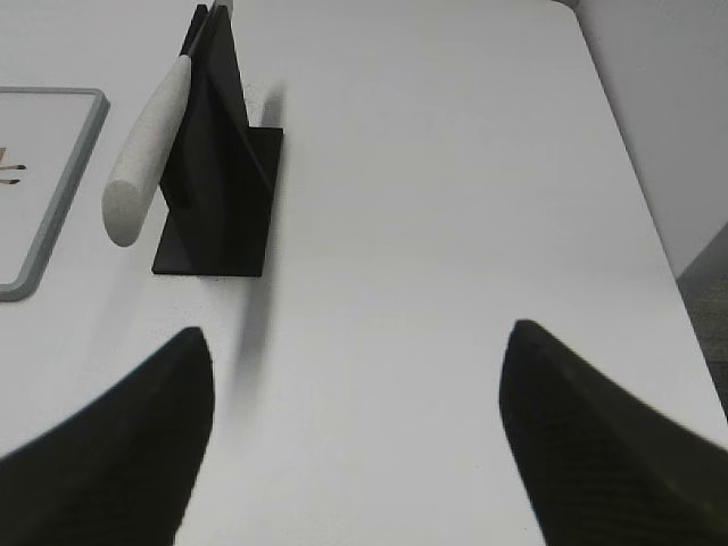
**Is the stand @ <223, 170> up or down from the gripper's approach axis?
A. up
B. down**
B.

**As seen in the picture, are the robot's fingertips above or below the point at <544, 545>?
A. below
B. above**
B.

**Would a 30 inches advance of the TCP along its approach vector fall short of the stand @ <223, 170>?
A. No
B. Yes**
A.

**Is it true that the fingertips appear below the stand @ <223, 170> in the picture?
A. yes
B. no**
A.

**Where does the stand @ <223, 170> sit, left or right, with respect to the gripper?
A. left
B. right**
A.

